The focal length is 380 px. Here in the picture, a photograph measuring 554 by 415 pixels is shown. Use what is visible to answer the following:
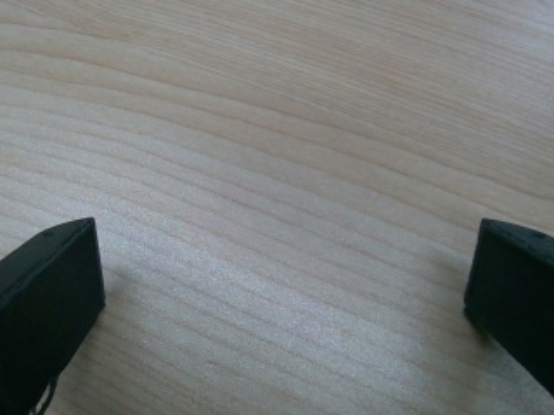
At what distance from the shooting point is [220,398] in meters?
0.087

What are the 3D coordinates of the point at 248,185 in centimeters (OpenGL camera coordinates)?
(-0.9, 0.6, -11.2)

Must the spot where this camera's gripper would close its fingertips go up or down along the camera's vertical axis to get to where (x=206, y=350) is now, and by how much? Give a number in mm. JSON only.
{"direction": "down", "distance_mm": 29}

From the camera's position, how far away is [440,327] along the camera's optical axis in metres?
0.097

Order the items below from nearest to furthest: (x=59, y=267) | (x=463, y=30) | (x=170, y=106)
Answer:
(x=59, y=267), (x=170, y=106), (x=463, y=30)

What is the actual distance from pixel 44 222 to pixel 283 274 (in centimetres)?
6.9

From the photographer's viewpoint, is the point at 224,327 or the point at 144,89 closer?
the point at 224,327

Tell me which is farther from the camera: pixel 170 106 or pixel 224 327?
pixel 170 106

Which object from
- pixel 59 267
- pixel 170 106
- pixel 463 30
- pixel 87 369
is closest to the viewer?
pixel 59 267

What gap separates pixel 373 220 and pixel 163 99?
7.8 cm

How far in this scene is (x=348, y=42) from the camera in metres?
0.141

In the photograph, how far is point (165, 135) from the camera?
118 mm

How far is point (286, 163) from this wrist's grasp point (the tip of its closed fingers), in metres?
0.020

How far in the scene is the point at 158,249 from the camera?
0.101m

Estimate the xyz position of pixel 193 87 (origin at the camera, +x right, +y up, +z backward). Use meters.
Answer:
(-0.029, 0.041, -0.127)

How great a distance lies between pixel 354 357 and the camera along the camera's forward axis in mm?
93

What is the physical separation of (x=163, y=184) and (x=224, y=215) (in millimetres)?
21

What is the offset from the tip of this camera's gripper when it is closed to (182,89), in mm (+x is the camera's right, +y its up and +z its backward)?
(-33, 47, -14)

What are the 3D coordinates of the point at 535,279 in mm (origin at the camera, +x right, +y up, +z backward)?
(46, -13, -71)

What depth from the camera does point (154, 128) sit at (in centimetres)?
11.9

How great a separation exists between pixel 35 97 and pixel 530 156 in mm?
162

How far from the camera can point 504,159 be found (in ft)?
0.397

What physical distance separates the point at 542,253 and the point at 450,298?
3.4 cm

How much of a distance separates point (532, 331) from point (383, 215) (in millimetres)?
46

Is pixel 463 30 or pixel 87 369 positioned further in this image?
pixel 463 30

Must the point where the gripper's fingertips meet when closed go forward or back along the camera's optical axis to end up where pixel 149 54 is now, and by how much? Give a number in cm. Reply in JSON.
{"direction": "forward", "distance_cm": 2.0}

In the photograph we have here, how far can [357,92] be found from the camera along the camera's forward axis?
13.0cm
